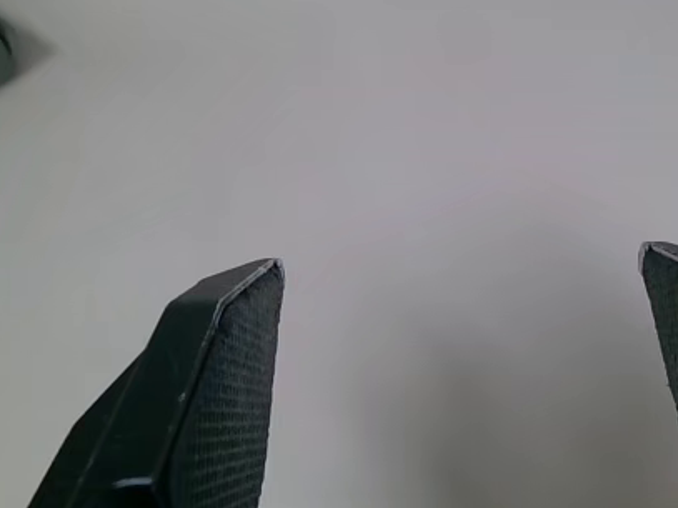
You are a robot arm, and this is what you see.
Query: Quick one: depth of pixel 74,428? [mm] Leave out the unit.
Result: 66
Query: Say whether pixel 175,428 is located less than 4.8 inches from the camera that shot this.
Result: Yes
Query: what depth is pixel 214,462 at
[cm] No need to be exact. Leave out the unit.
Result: 7
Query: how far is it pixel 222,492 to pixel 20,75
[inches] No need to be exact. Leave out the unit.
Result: 10
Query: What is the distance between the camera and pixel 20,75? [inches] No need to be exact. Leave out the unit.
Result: 11
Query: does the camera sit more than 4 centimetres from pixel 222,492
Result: Yes
